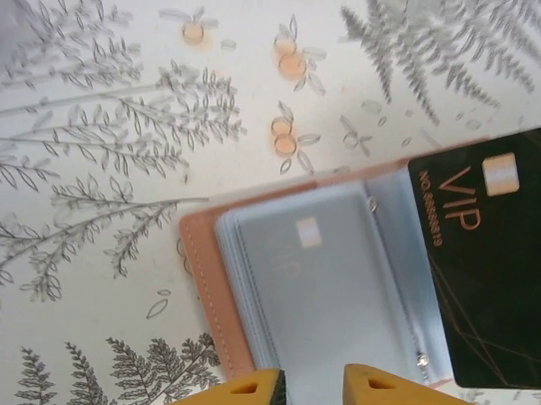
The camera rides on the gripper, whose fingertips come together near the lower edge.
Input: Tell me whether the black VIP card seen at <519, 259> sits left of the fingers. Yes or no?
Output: no
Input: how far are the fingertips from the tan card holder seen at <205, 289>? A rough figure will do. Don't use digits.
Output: seven centimetres
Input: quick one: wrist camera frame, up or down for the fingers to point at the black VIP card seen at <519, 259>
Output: up
